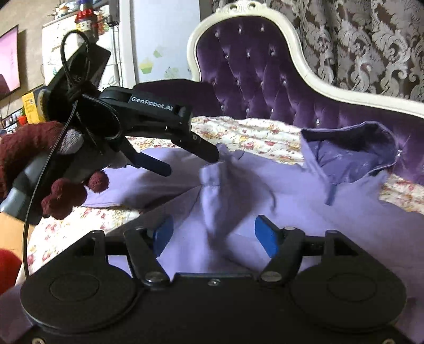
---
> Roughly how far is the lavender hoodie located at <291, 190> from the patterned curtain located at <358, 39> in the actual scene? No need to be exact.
Around 20 inches.
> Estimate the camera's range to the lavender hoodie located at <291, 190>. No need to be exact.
Around 11 inches.
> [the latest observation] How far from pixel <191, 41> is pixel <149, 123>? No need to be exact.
Around 32 inches.
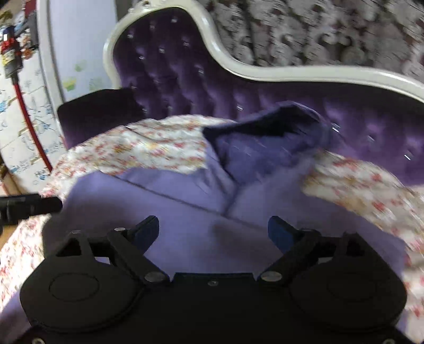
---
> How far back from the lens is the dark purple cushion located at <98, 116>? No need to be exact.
Around 25 inches.
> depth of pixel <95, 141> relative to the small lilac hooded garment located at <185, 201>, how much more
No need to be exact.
Around 12 inches.
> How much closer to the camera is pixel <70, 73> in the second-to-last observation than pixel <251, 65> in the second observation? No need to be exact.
16 inches.
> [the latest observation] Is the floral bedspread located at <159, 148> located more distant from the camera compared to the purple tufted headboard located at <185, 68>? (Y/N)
N.
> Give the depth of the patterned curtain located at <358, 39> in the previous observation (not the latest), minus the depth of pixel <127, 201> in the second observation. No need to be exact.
4 inches.
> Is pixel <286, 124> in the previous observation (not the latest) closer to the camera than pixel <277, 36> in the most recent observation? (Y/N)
N.
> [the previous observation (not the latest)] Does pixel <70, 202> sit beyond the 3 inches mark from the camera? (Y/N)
Y.
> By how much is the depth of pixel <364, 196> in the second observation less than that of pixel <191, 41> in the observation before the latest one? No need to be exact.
19 inches.
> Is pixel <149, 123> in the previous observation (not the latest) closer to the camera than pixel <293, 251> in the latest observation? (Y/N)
N.
